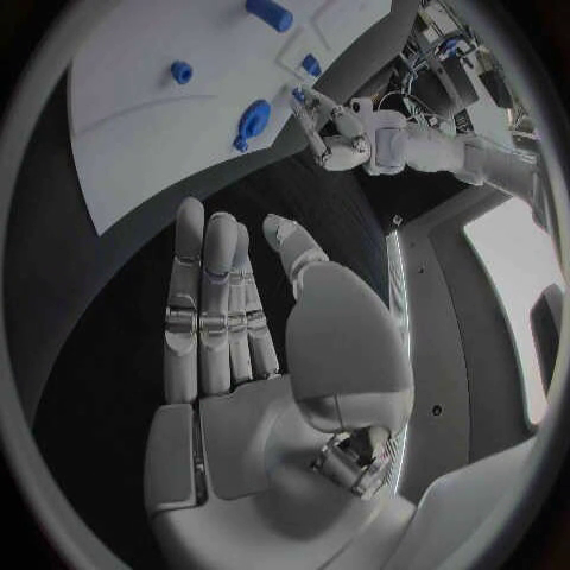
Depth-wise, the point at <253, 111> exceeds the point at <191, 126> by 49 mm.
Depth comparison of the point at <206, 165> and the point at <198, 153>: the farther is the point at <206, 165>.
For the point at <160, 213> versus the point at <159, 163>, the deeper object is the point at <160, 213>.
Seen from the camera, the point at <233, 127> lies at a depth of 187 mm.
The actual distance between the point at <233, 127> and the point at <198, 153> is close to 61 mm.
